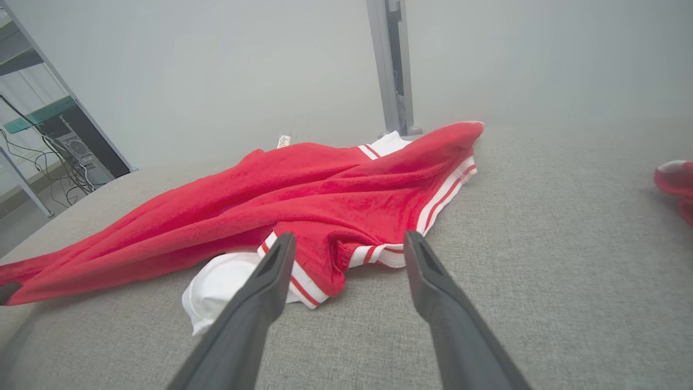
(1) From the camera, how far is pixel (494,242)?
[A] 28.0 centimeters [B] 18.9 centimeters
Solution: B
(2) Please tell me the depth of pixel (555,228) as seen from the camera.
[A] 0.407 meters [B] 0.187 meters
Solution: B
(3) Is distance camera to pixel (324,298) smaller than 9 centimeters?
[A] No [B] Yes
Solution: A
